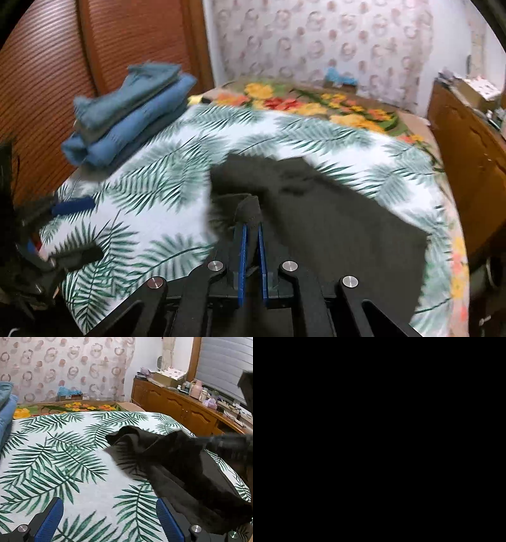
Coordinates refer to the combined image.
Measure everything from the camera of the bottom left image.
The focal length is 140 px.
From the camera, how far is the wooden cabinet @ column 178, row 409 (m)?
1.490m

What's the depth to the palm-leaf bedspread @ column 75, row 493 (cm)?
16.5cm

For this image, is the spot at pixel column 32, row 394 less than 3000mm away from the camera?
yes

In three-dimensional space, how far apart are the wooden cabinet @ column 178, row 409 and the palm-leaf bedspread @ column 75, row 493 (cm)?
152.1cm

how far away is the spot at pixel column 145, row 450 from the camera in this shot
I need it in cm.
22.6cm

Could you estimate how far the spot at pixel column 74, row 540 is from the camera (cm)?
11.2cm

